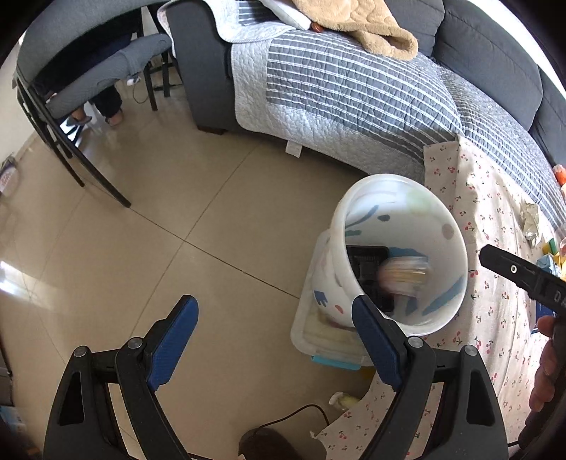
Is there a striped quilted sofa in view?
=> yes
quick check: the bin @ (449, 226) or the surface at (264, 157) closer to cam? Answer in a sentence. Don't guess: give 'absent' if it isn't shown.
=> When the bin @ (449, 226) and the surface at (264, 157) are compared by distance to the camera, the closer is the bin @ (449, 226).
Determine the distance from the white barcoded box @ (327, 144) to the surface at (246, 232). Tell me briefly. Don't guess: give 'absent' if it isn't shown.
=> absent
